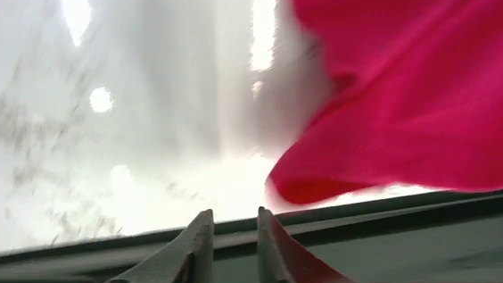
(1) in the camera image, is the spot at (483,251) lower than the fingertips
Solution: Yes.
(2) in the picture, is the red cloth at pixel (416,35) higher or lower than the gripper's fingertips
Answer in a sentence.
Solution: The red cloth at pixel (416,35) is higher in the picture.
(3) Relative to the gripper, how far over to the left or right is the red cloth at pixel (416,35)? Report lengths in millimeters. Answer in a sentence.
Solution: It comes to 78 mm to the right.
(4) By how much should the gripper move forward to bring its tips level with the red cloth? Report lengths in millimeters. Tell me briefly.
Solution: 58 mm in the pointing direction.
